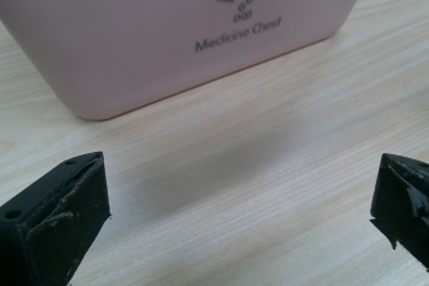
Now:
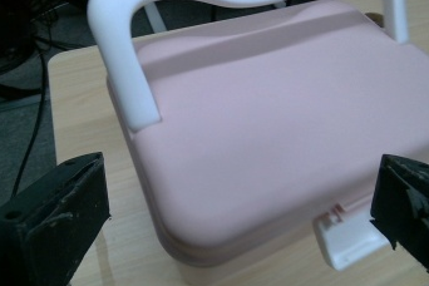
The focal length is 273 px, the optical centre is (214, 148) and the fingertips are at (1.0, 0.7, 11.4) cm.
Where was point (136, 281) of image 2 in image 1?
[0, 123]
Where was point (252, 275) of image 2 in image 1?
[177, 110]
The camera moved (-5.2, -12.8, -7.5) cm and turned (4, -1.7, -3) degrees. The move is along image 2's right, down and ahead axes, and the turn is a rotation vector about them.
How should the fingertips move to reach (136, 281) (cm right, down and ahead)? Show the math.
Same point in image 1: (0, 123)
Lens distortion: small
Without the rotation = (0, 123) rotated by (-4, 1.7, 3) degrees = (15, 132)
Disparity in y = 132 - 281 = -149 px
Pixels from centre = 132 - 148 = -16 px
Depth = (focal length × move down - pixels from centre × move ahead) / disparity = (273 × (-12.8) - (-16) × (-7.5)) / (-149) = (-3494.4 - 120) / (-149) = -3614.4 / (-149) = 24.3 cm
Right of the camera = (x - centre x) × depth / focal length = (136 - 214) × 24.3 / 273 = -6.9 cm
Down from the camera = (y - centre y) × depth / focal length = (281 - 148) × 24.3 / 273 = 11.8 cm
Offset = (right, down, depth) - fingertips = (-6.9, 11.8, 24.3) - (1.0, 0.7, 11.4) = (-7.9, 11.1, 12.9) cm
If I closed now, would that point be between the fingertips? no
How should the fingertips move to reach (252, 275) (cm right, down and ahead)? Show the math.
Same point in image 1: (177, 110)
Lens distortion: small
Without the rotation = (177, 110) rotated by (-4, 1.7, 3) degrees = (187, 128)
Disparity in y = 128 - 275 = -147 px
Pixels from centre = 128 - 148 = -20 px
Depth = (focal length × move down - pixels from centre × move ahead) / disparity = (273 × (-12.8) - (-20) × (-7.5)) / (-147) = (-3494.4 - 150) / (-147) = -3644.4 / (-147) = 24.8 cm
Right of the camera = (x - centre x) × depth / focal length = (252 - 214) × 24.8 / 273 = 3.5 cm
Down from the camera = (y - centre y) × depth / focal length = (275 - 148) × 24.8 / 273 = 11.5 cm
Offset = (right, down, depth) - fingertips = (3.5, 11.5, 24.8) - (1.0, 0.7, 11.4) = (2.5, 10.8, 13.4) cm
If I closed now, would that point be between the fingertips? no
